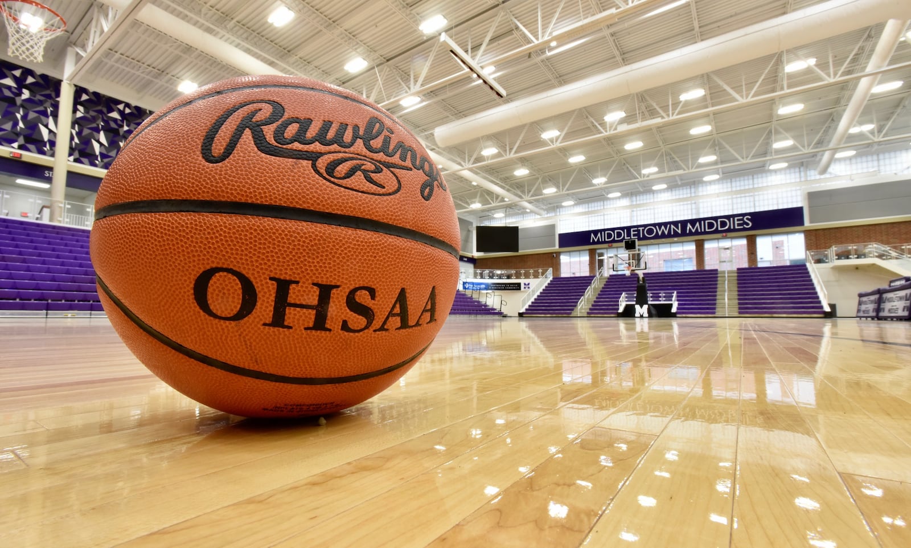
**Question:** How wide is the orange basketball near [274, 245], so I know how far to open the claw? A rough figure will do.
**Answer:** 24 cm

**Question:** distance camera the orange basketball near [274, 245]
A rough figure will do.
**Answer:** 33 cm

